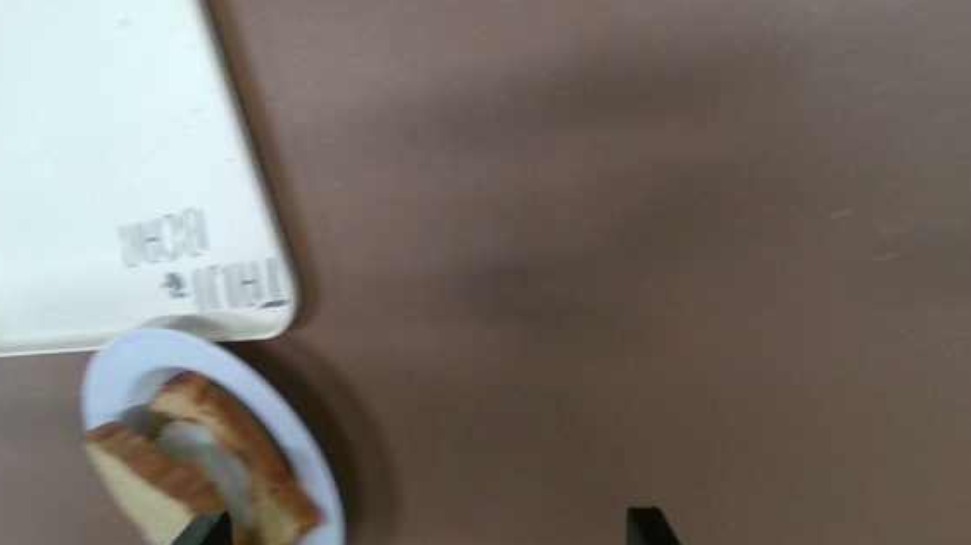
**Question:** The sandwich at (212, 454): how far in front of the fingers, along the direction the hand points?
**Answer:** Approx. 0.250 m.

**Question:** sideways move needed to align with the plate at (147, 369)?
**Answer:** Left 0.206 m.

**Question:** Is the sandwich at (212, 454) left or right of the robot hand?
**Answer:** Left.

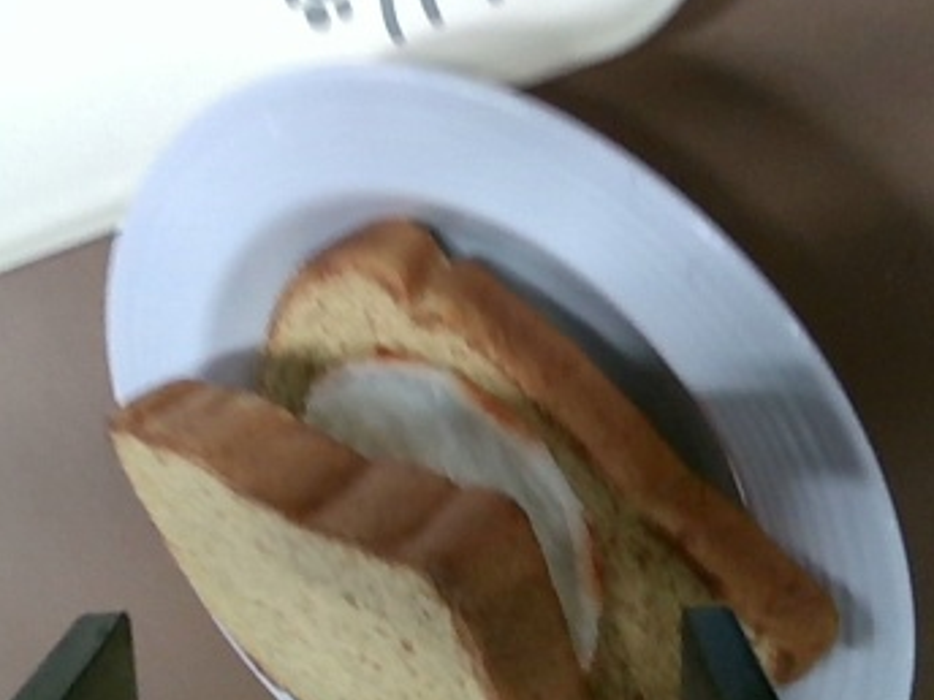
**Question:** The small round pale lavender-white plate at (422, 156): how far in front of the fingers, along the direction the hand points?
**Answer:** Approx. 0.061 m.

